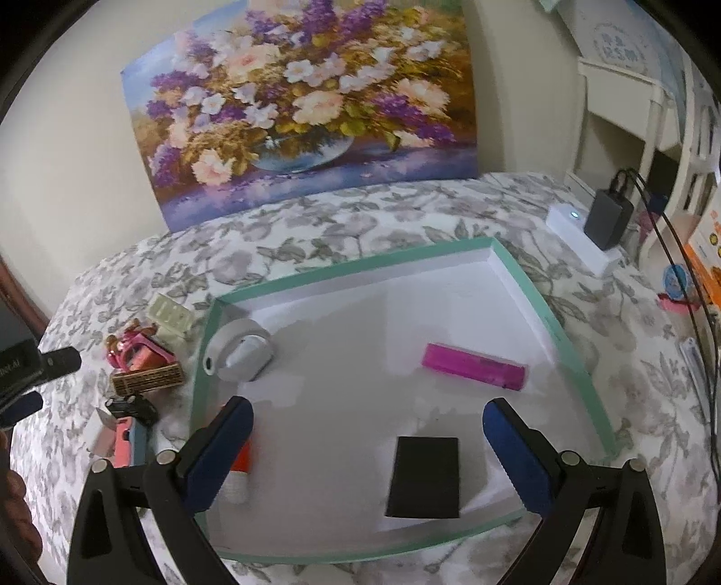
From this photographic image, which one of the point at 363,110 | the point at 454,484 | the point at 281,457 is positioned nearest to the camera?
the point at 454,484

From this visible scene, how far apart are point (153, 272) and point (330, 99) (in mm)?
395

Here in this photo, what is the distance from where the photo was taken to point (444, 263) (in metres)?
0.26

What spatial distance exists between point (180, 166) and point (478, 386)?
0.55m

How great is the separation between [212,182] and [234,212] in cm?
7.2

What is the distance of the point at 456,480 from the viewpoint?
0.13 metres

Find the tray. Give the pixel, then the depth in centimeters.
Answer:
[552, 367], 18.6 centimeters

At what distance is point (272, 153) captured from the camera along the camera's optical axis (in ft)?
1.19

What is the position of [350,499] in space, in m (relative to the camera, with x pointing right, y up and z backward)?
(-0.010, -0.119, -0.153)

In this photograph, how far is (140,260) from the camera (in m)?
0.41

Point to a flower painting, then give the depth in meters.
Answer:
[306, 103], 0.312 meters

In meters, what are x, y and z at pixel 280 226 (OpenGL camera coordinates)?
(-0.119, 0.128, -0.362)

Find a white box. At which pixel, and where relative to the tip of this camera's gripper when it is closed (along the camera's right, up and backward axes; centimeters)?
[577, 236], offset (25.9, 13.6, -12.8)

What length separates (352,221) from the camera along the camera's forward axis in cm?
34.4

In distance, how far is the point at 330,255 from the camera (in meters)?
0.30

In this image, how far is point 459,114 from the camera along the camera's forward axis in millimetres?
321

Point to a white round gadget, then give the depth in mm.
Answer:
(241, 348), 204 mm

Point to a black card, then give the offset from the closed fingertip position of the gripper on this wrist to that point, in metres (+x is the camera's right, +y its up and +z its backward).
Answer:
(426, 477), offset (0.033, -0.053, -0.005)

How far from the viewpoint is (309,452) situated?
0.576ft

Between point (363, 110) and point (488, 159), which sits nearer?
point (363, 110)

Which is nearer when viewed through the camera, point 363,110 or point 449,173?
point 363,110

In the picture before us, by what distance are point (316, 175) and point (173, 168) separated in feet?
0.89

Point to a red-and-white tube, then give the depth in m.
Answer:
(239, 472), 0.168 m
